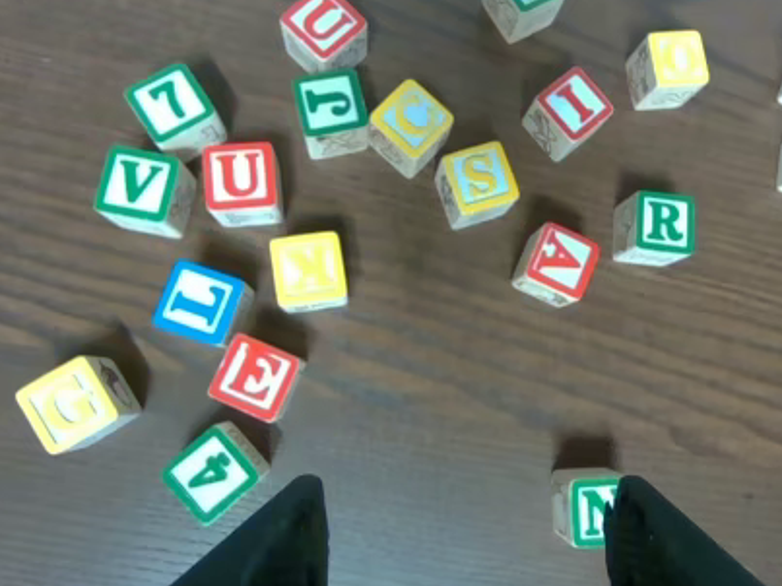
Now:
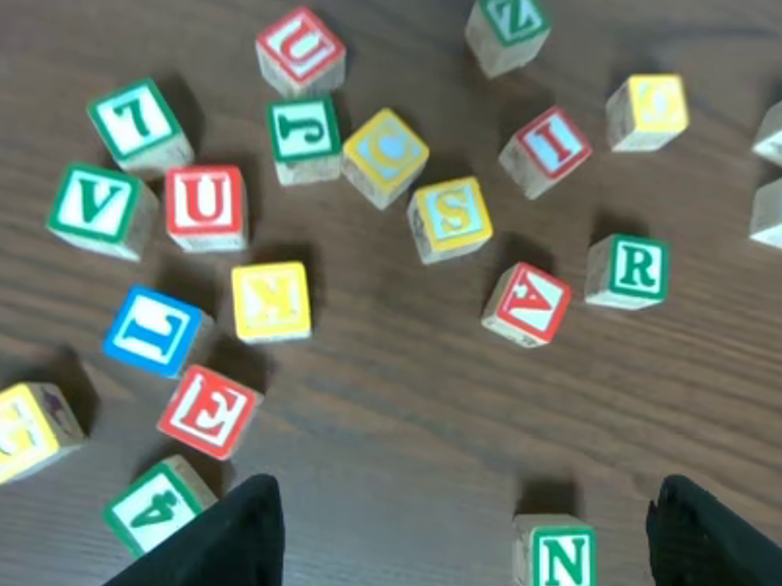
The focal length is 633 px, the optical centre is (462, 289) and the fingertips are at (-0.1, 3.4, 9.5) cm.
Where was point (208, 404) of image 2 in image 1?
[254, 370]
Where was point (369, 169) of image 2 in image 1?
[396, 138]
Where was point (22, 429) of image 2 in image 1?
[83, 399]
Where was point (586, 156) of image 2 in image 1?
[609, 115]
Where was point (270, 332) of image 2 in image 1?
[309, 300]
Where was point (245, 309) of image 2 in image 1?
[284, 278]
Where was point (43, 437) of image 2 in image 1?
[103, 406]
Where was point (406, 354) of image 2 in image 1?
[439, 317]
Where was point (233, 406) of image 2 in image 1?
[278, 371]
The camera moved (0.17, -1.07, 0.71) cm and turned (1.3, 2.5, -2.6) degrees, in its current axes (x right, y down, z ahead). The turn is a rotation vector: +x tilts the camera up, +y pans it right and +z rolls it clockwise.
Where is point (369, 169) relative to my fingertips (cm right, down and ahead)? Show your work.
Match in image 1: (396, 138)
Lens distortion: small
Without the rotation = (396, 138) rotated by (-1.3, -2.5, 2.6) degrees = (375, 149)
Parallax in y = 149 - 169 = -20 px
Pixels from centre = 149 - 289 = -140 px
Depth = (focal length * move down - pixels from centre * move ahead) / parallax = (633 * (-1.07) - (-140) * 0.71) / (-20) = (-677.31 - (-99.4)) / (-20) = -577.91 / (-20) = 28.9 cm
Right of the camera = (x - centre x) * depth / focal length = (369 - 462) * 28.9 / 633 = -4.2 cm
Down from the camera = (y - centre y) * depth / focal length = (169 - 289) * 28.9 / 633 = -5.5 cm
Offset = (right, down, depth) - fingertips = (-4.2, -5.5, 28.9) - (-0.1, 3.4, 9.5) = (-4.1, -8.9, 19.4) cm
Between the fingers? no
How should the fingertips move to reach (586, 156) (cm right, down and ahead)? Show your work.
Match in image 1: (609, 115)
Lens distortion: small
Without the rotation = (609, 115) rotated by (-1.3, -2.5, 2.6) degrees = (587, 138)
Parallax in y = 138 - 156 = -18 px
Pixels from centre = 138 - 289 = -151 px
Depth = (focal length * move down - pixels from centre * move ahead) / parallax = (633 * (-1.07) - (-151) * 0.71) / (-18) = (-677.31 - (-107.21)) / (-18) = -570.1 / (-18) = 31.7 cm
Right of the camera = (x - centre x) * depth / focal length = (586 - 462) * 31.7 / 633 = 6.2 cm
Down from the camera = (y - centre y) * depth / focal length = (156 - 289) * 31.7 / 633 = -6.7 cm
Offset = (right, down, depth) - fingertips = (6.2, -6.7, 31.7) - (-0.1, 3.4, 9.5) = (6.3, -10.1, 22.2) cm
Between the fingers? no
